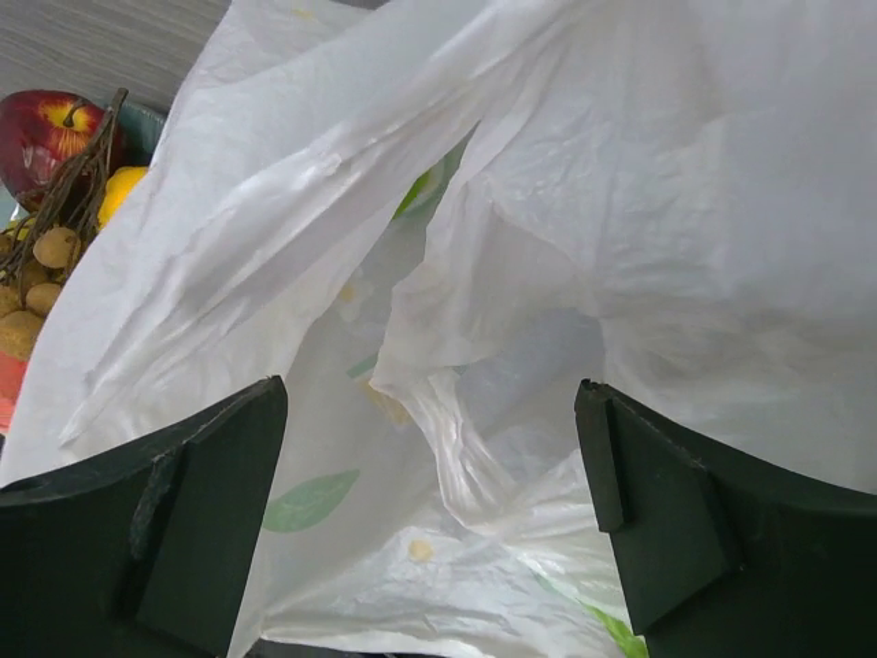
> Which border of the frame, left or right, lies nearest the dark red apple? Answer in JSON.
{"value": "left"}
> Looking through the wrist camera, on which side of the gripper would you not find the dark red apple: right or left? Answer in JSON.
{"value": "right"}
